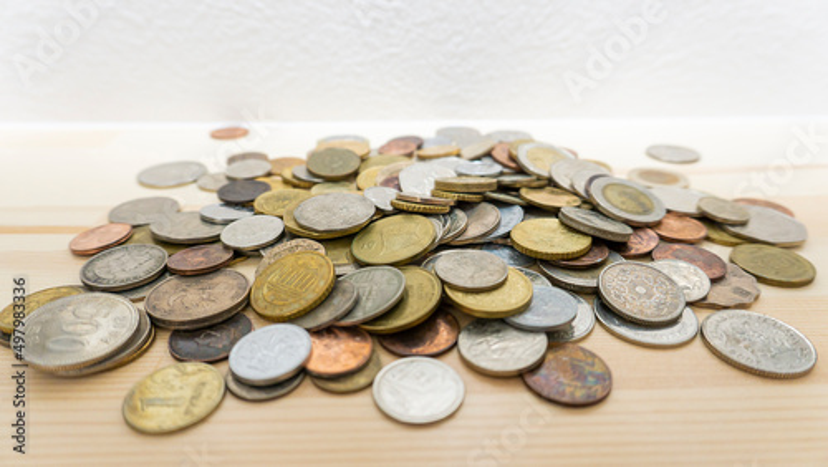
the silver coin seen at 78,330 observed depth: 12.8 centimetres
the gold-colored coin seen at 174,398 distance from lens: 11.6 centimetres
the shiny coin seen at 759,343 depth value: 13.1 centimetres
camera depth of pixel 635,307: 13.9 centimetres
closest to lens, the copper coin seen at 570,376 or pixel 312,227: the copper coin seen at 570,376
